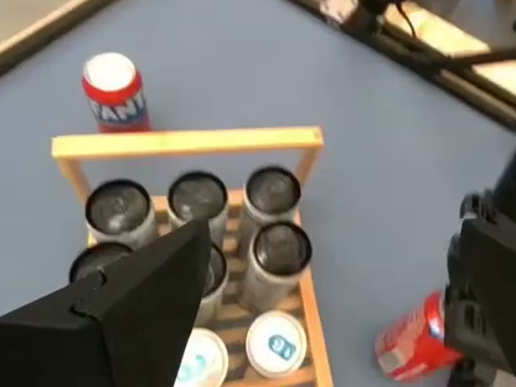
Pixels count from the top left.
Estimate the distance from the camera to the red soda can located at [112, 76].
Options: 12.5 centimeters | 23.6 centimeters | 44.6 centimeters
Answer: 44.6 centimeters
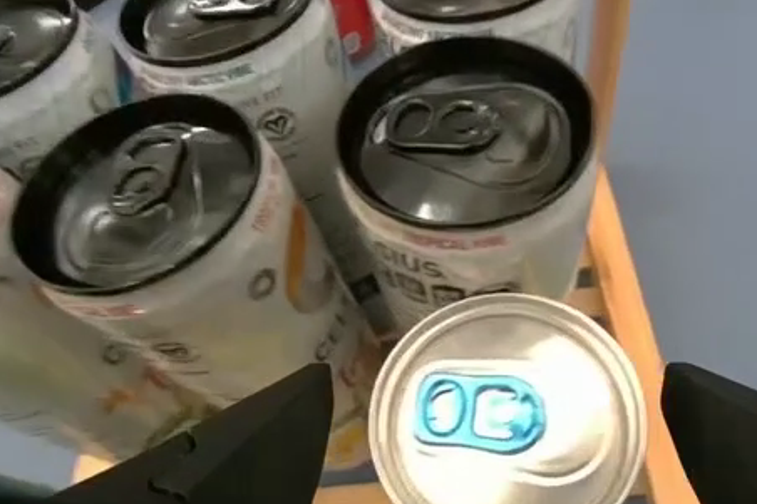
Estimate the distance from the camera to the small silver can located at [530, 14].
Options: 14.6 centimeters | 26.2 centimeters | 8.1 centimeters
Answer: 14.6 centimeters
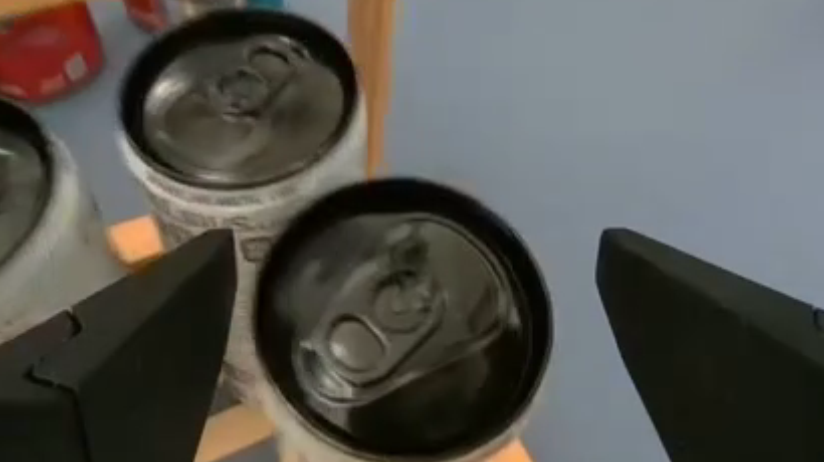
Estimate the distance from the camera to the canned beverage located at [242, 105].
Options: 6.5 centimeters | 14.1 centimeters
Answer: 14.1 centimeters
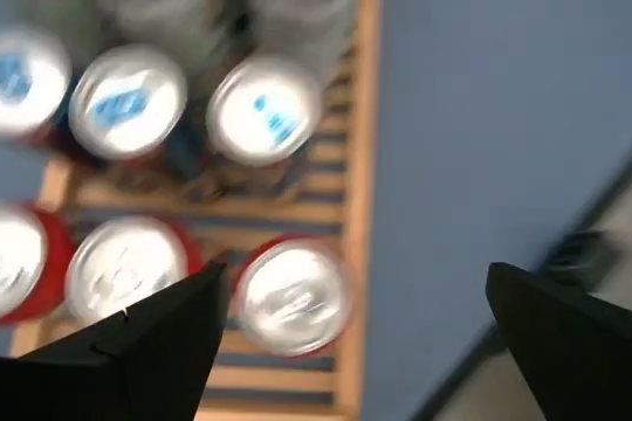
Estimate the distance from the camera to the can located at [9, 243].
Options: 14.0 centimeters | 22.6 centimeters | 8.7 centimeters | 36.5 centimeters
Answer: 14.0 centimeters
